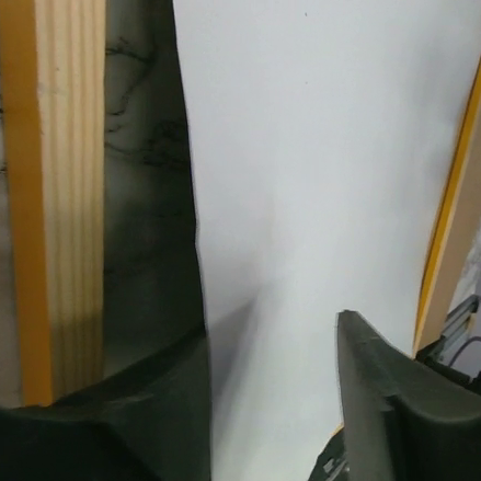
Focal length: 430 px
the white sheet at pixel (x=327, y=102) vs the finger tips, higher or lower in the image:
higher
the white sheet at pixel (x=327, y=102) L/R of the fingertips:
right
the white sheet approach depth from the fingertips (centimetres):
9.5
